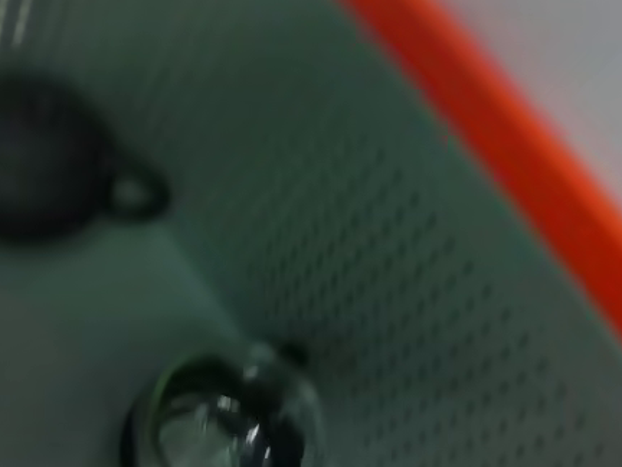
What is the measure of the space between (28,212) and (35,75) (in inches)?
2.38

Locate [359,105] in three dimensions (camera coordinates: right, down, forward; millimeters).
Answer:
(18, -47, 319)

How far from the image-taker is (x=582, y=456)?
302 millimetres

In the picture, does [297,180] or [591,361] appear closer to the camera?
[591,361]

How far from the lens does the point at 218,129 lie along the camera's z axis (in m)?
0.374

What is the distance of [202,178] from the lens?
0.395 metres

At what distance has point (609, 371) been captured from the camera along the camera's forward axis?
0.934 feet

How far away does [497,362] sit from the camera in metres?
0.314

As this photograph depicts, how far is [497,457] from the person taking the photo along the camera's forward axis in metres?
0.329

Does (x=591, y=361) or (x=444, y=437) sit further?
(x=444, y=437)

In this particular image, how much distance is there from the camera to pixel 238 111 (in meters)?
0.361

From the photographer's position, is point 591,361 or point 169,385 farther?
point 169,385

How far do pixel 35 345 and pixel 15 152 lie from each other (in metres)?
0.080

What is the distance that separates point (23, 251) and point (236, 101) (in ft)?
0.383

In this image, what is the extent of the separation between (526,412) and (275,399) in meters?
0.110

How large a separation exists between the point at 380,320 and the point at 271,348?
0.208 feet

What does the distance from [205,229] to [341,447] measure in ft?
0.383

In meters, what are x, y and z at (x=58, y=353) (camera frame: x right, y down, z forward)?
(-0.106, 0.050, 0.363)

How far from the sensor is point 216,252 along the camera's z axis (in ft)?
1.337

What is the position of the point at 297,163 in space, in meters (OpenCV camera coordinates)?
(-0.006, -0.028, 0.352)

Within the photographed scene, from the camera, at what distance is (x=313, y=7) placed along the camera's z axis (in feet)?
1.037
